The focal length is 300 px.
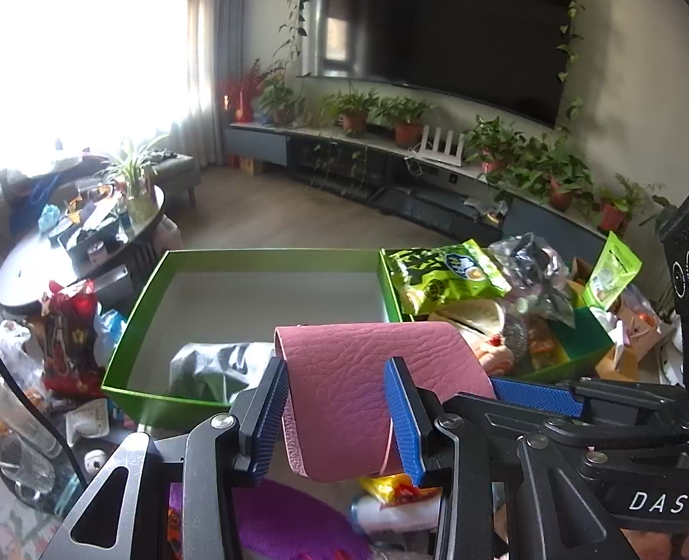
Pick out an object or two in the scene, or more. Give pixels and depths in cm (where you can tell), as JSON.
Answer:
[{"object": "folded pink leather pouch", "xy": [367, 383], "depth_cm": 11.9}, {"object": "purple cloth", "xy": [294, 524], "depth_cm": 17.8}, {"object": "green box", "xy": [148, 306], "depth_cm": 27.8}, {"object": "round coffee table", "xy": [52, 257]}, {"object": "green snack bag", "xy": [444, 279], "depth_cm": 29.0}, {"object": "red bag", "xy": [69, 340]}]

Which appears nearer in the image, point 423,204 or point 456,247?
point 456,247

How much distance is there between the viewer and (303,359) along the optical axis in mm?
118

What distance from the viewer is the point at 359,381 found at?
118 millimetres

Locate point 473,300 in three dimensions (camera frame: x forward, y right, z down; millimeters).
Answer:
(287, 133, 20)

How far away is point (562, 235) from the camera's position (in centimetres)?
109.8

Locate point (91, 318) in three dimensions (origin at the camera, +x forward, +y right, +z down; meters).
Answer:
(0.404, -0.468, 0.067)

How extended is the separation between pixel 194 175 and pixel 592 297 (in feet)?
6.441

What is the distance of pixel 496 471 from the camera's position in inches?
2.39

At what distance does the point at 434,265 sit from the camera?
31.0cm

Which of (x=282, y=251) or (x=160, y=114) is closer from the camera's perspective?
(x=282, y=251)

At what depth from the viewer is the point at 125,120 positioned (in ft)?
5.104

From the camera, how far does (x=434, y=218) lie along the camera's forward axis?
1485 mm

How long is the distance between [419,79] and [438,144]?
1.274ft

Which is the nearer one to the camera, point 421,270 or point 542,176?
point 421,270

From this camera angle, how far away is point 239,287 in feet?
1.191

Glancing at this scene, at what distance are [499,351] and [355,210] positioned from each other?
1569 millimetres

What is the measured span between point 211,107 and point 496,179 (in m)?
2.155
